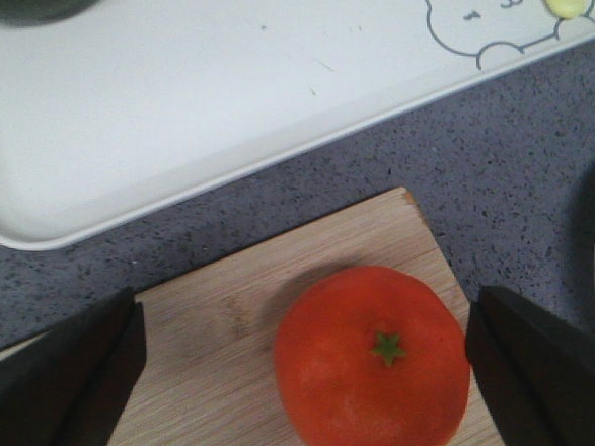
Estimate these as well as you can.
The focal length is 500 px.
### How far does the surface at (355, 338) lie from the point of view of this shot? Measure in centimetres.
15.9 cm or so.

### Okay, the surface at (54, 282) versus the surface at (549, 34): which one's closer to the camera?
The surface at (54, 282) is nearer the lens.

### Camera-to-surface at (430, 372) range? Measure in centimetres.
About 15.5 cm.

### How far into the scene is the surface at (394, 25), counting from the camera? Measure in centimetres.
About 27.9 cm from the camera.

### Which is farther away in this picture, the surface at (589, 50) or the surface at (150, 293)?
Probably the surface at (589, 50).

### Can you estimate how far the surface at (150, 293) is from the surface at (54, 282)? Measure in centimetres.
It's about 4.7 cm.

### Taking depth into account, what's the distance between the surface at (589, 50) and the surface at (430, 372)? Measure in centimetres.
My estimate is 24.1 cm.

